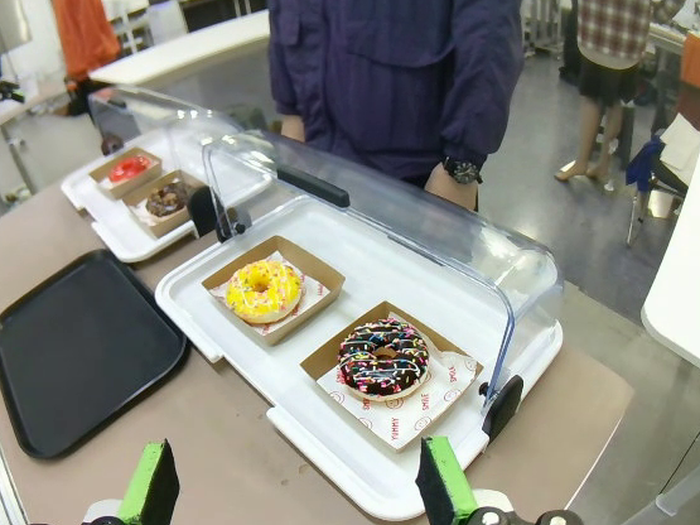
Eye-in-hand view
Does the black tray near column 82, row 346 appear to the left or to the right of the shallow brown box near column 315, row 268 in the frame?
left
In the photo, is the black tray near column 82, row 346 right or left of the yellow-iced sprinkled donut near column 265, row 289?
left
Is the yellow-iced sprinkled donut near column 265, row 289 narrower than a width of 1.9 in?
No
